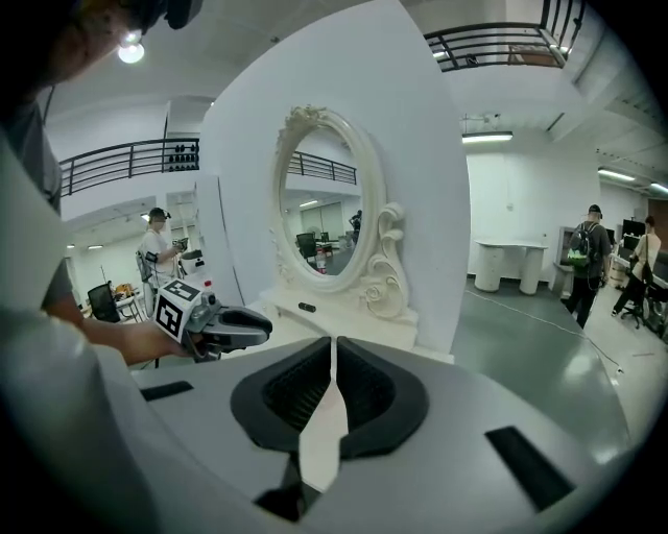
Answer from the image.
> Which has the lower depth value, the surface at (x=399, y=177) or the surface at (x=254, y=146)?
The surface at (x=399, y=177)
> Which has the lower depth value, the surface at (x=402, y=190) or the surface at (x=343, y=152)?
The surface at (x=402, y=190)
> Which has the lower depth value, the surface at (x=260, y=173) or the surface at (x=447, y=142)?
The surface at (x=447, y=142)
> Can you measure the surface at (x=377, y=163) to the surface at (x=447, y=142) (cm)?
17.1 cm
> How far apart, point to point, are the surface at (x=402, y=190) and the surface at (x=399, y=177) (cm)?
3.2 cm
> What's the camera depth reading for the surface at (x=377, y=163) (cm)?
34.5 cm
